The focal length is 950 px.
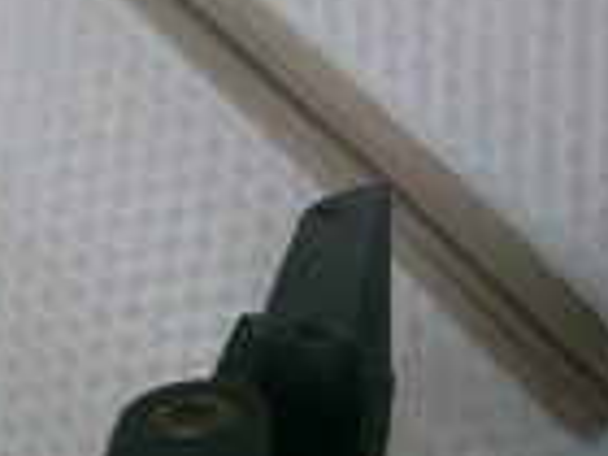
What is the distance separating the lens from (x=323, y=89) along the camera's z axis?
128mm

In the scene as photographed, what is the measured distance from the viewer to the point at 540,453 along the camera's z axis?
10.2 cm

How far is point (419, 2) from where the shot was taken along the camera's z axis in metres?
0.13

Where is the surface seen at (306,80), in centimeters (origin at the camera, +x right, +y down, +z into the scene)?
(0.1, -2.0, 13.2)

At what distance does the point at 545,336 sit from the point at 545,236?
0.45 inches

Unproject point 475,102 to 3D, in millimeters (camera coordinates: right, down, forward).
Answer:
(22, -16, 118)

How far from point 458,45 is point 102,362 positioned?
0.220ft

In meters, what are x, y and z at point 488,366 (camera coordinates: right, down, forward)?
(0.021, 0.015, 0.104)

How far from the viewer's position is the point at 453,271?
0.10 m

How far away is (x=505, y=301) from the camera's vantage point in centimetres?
10.3

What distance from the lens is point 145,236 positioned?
14.0cm

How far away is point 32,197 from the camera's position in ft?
0.48

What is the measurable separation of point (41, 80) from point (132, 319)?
3.9 cm

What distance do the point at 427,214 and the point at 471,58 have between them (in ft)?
0.08

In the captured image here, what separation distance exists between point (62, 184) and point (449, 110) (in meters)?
0.06

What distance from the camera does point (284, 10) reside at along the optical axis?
0.14 meters

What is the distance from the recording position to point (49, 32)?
147 millimetres
